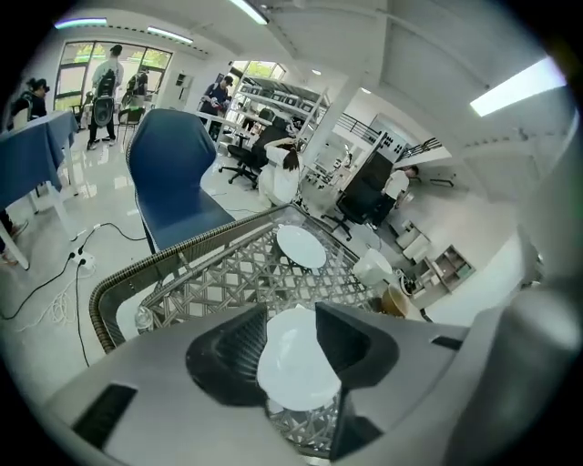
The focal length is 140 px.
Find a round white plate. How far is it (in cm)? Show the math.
Position in the image: (298, 243)
Edges: (277, 231), (324, 262)
Size in the image = √((324 - 277)² + (262 - 231)²) = 56 px
Physical size ≈ 15.6 cm
Depth = focal length · physical size / size in the image = 140 · 15.6 / 56 = 39.0 cm
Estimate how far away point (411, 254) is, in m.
2.806
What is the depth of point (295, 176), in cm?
159.7
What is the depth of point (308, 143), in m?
2.386
